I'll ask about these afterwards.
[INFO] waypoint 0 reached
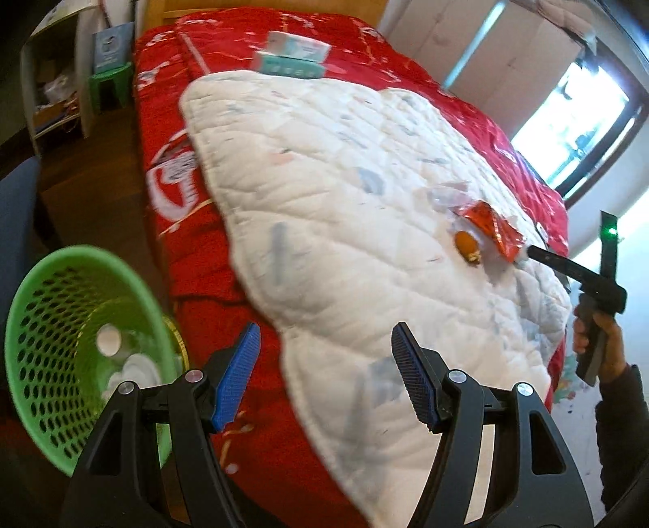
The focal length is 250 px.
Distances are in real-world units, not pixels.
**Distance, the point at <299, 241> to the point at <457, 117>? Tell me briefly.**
~117.4 cm

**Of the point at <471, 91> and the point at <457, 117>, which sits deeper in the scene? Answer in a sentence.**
The point at <471, 91> lies farther out.

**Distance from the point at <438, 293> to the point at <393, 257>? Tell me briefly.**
~5.4 cm

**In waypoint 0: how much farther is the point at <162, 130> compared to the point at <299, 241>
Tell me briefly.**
Looks like 12.3 cm.

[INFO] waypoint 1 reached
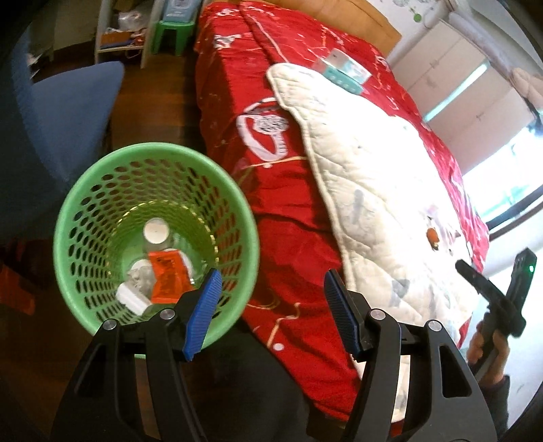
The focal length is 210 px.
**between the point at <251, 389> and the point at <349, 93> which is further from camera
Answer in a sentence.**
It would be the point at <349, 93>.

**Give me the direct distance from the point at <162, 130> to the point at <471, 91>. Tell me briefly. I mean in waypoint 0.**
Around 209.8 cm.

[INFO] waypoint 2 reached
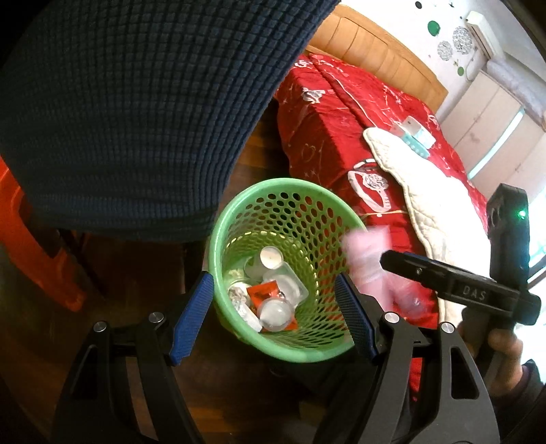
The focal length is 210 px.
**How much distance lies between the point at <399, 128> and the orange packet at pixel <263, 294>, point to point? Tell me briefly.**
Approximately 67.6 cm.

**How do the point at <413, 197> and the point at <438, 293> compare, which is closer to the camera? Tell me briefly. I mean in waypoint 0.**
The point at <438, 293>, by the look of it.

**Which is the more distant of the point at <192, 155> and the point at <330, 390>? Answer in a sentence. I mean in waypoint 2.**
The point at <330, 390> is the more distant one.

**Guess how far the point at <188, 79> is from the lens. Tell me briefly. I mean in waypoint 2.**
Looks like 10.8 cm.

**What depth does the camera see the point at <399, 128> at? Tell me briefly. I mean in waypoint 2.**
Maybe 58.6 cm.

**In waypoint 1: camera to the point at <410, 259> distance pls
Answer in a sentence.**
That's 24.6 cm.

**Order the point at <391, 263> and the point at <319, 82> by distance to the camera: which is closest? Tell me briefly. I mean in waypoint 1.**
Going with the point at <391, 263>.

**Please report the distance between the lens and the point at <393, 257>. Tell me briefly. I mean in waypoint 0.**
20.8 cm, roughly.

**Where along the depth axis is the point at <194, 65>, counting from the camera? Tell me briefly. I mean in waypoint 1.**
Close to 105.8 cm.

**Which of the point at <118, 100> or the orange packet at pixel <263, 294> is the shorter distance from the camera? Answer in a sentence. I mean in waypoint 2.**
The point at <118, 100> is nearer the lens.

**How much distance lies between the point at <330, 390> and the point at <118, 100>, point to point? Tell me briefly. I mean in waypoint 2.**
Somewhere around 41.6 cm.

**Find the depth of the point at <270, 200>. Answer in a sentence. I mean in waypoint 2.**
It's about 33.9 cm away.

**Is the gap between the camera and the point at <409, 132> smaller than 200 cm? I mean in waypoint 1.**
yes

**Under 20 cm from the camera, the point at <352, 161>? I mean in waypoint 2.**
no

